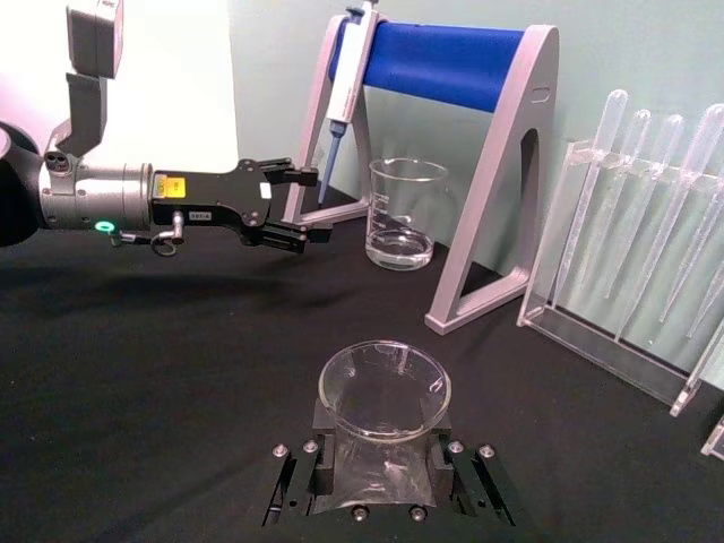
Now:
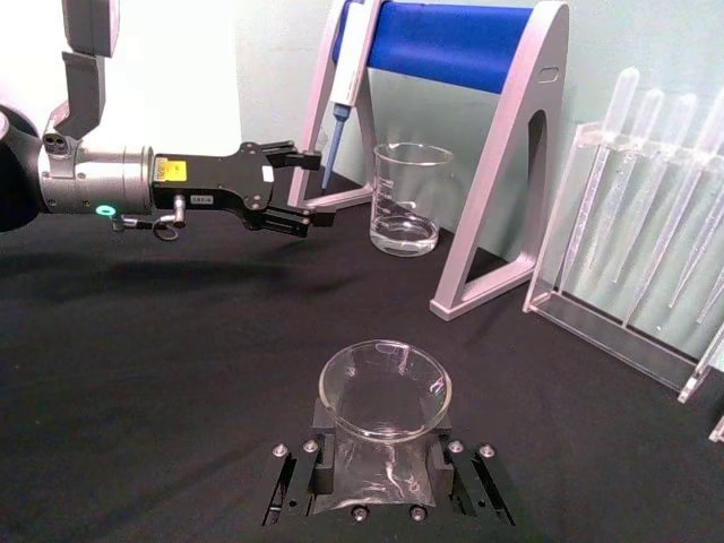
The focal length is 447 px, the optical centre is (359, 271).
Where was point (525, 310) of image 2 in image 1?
[519, 324]
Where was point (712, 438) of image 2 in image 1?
[704, 451]
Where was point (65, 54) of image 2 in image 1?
[68, 75]
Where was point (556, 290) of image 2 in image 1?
[549, 304]
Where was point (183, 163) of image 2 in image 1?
[182, 180]
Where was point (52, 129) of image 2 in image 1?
[54, 147]
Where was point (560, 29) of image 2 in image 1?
[551, 51]
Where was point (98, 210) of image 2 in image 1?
[98, 226]
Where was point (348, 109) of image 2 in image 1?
[345, 125]
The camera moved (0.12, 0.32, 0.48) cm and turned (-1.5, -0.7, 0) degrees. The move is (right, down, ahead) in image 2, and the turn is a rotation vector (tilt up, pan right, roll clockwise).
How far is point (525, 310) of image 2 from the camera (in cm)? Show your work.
In image 1: (519, 324)
Lens distortion: small
With the camera's turn undone = (519, 324) rotated by (1.5, 0.7, 0) degrees = (525, 312)
Parallax in y = 312 - 310 = 2 px, too small to triangulate
Depth ~ 44.9 cm
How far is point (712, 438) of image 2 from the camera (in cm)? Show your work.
In image 1: (704, 451)
Lens distortion: small
With the camera's turn undone = (704, 451) rotated by (1.5, 0.7, 0) degrees = (709, 439)
Parallax in x = 709 - 712 = -3 px, too small to triangulate
Depth ~ 32.2 cm
